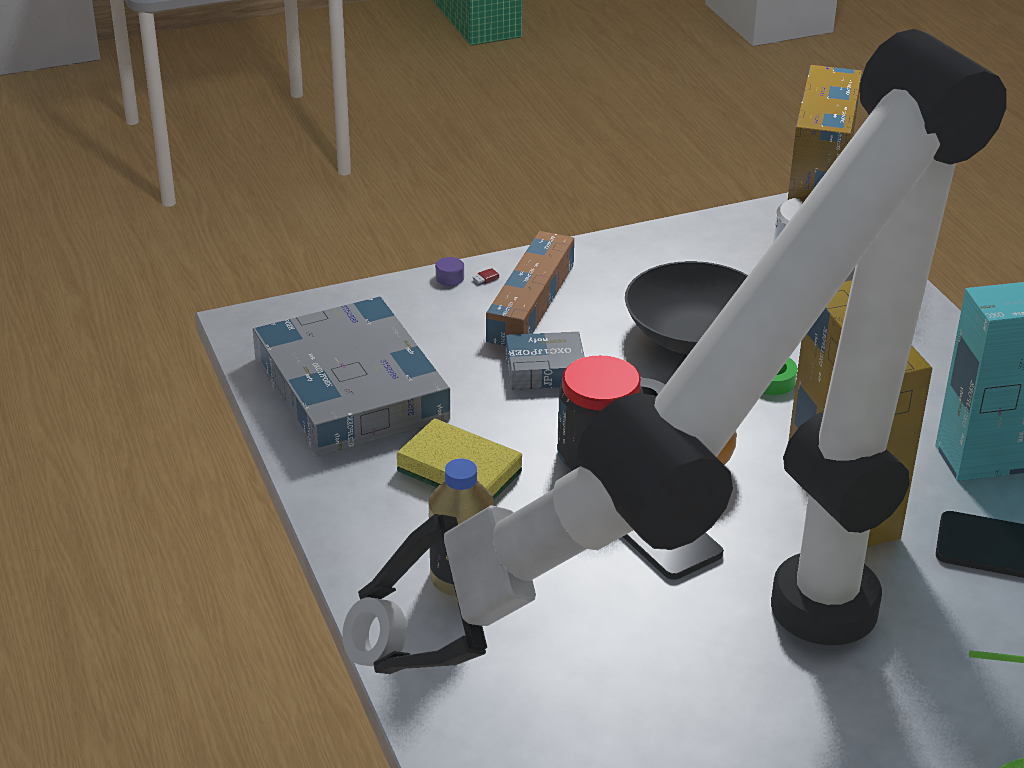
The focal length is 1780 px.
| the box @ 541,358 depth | 197 cm |
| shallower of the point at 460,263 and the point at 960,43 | The point at 460,263 |
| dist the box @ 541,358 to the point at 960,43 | 273 cm |
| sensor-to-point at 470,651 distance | 132 cm |
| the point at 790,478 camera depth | 184 cm |
